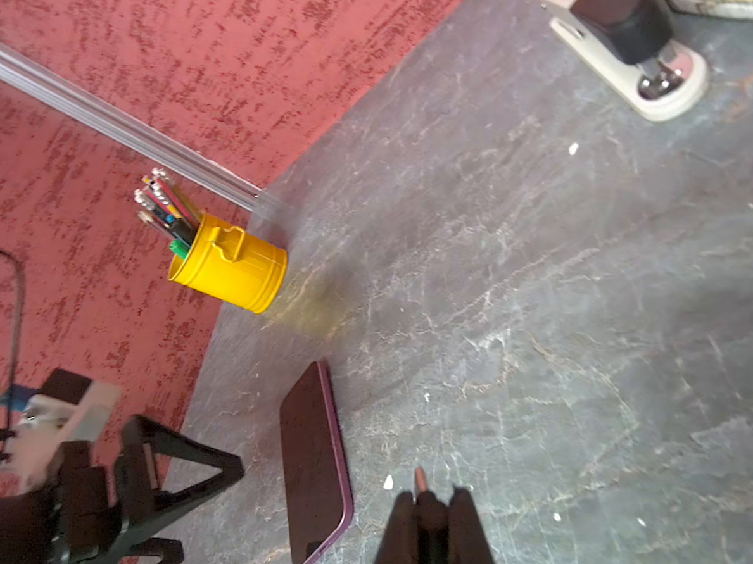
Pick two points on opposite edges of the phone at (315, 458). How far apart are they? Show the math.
True size ~ 14.8 cm
Endpoints: (307, 369), (324, 552)
Size in the image = sqrt((324 - 307)**2 + (552 - 369)**2) = 184 px
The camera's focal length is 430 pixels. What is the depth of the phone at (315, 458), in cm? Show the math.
Distance from the camera = focal length * true size / size in the image = 430 * 14.8 / 184 = 34.6 cm
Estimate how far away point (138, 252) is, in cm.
71.0
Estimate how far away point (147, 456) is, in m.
0.24
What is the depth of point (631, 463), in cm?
18.5
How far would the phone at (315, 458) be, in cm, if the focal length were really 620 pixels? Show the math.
Distance from the camera = focal length * true size / size in the image = 620 * 14.8 / 184 = 49.9 cm
